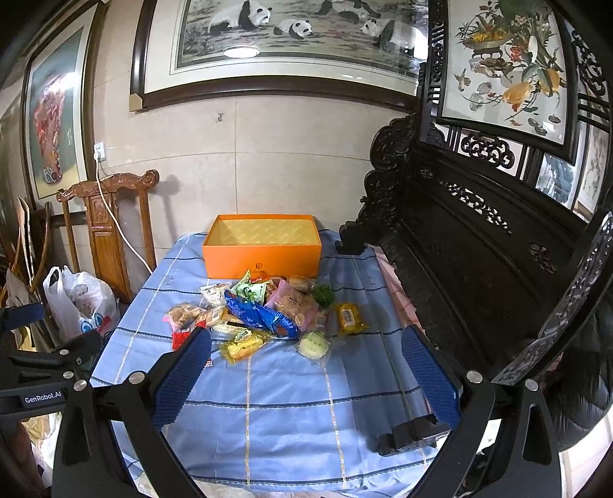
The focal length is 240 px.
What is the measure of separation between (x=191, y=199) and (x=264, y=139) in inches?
13.93

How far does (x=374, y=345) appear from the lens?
0.508 meters

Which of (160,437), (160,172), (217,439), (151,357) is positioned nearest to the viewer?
(160,437)

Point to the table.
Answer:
[287,421]

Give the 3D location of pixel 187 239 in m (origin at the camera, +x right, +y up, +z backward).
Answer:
(-0.466, 0.081, -0.834)

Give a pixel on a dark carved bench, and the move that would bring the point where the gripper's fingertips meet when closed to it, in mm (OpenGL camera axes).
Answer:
(479, 267), offset (339, 21, -248)

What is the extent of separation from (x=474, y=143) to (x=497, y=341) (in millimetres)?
398

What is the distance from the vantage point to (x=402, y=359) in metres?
0.475

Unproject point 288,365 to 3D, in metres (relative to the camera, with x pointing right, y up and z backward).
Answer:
(-0.040, -0.217, -0.454)

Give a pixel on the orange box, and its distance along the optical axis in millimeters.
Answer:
(263, 248), 625 millimeters

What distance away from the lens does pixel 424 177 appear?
58.7 cm

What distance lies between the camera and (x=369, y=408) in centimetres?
37.7

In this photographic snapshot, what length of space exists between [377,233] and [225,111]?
0.667 m

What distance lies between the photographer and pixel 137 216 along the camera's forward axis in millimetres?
809

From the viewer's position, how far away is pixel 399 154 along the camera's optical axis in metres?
0.640

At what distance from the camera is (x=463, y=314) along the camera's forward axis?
1.360 ft

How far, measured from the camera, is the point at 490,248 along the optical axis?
345 millimetres

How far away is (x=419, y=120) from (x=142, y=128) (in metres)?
0.955

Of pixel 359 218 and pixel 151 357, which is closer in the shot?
pixel 151 357

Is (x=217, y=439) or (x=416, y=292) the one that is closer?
(x=217, y=439)
